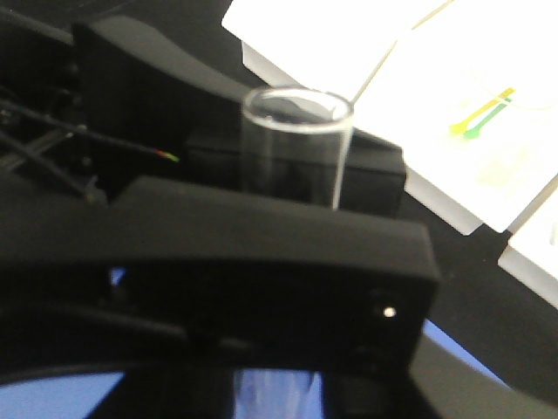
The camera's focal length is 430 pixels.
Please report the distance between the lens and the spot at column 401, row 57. ~37.4 cm
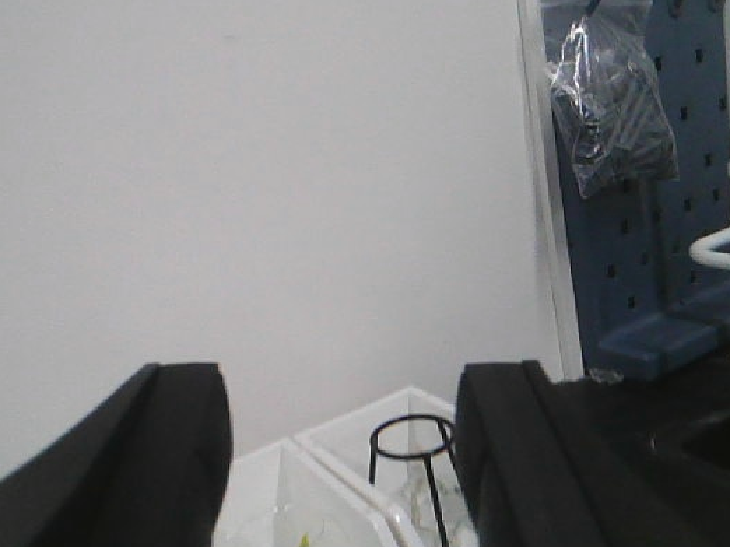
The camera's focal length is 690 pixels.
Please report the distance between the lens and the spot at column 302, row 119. ~76.7 cm
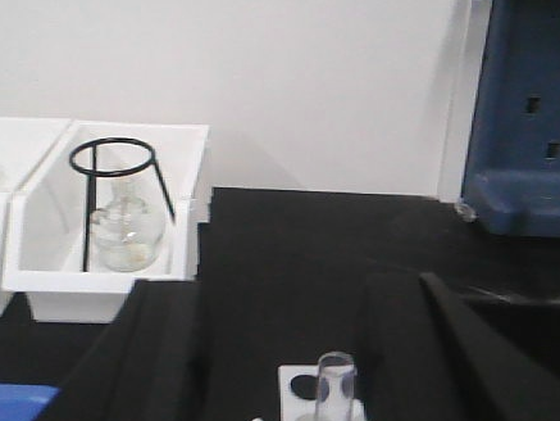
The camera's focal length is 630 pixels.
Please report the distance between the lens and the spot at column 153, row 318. ~10.3 cm
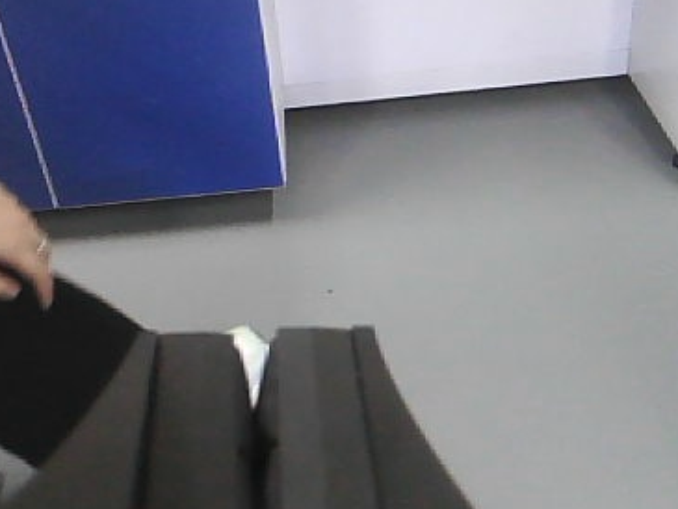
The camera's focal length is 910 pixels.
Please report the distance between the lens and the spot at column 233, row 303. ~143.7 cm
